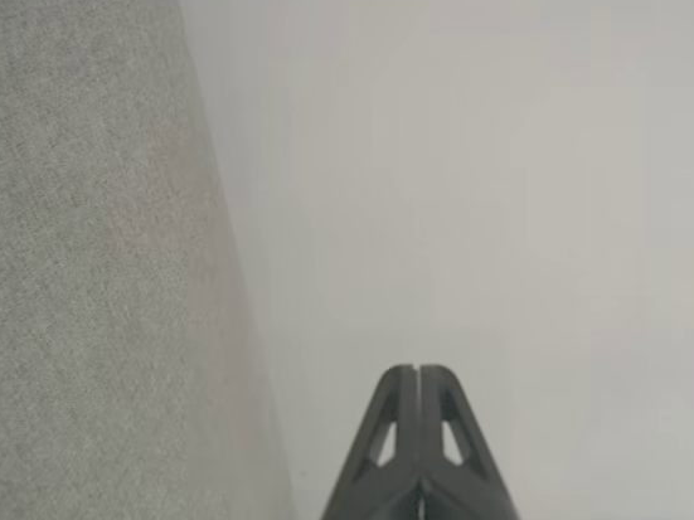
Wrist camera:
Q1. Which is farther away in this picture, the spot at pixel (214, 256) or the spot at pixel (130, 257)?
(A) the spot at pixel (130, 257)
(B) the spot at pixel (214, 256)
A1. B

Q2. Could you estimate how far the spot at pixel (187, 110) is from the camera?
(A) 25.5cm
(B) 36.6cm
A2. B

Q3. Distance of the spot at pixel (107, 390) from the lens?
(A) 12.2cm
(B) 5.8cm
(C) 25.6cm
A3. C

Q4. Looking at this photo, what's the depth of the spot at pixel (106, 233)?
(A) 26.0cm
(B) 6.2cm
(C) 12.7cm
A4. A

